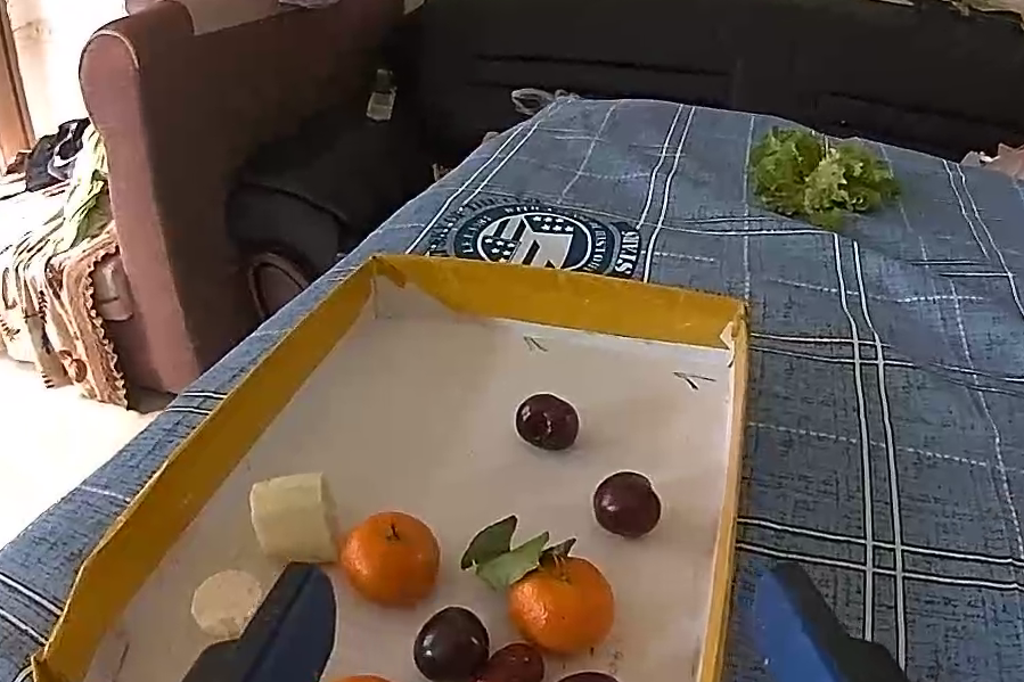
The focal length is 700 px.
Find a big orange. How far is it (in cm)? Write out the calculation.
Location: (558, 604)
Edge pixels: (521, 632), (608, 583)
Size in pixels = √((608 - 521)² + (632 - 583)²) = 100 px
Real size ≈ 3.5 cm
Depth = focal length × real size / size in pixels = 700 × 3.5 / 100 = 24.5 cm
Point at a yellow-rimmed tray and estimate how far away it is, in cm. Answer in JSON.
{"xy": [393, 393], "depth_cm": 36.5}
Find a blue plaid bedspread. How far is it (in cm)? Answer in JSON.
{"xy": [919, 342], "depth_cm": 40.8}
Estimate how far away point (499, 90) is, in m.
1.557
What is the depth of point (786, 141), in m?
0.611
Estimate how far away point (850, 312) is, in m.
0.433
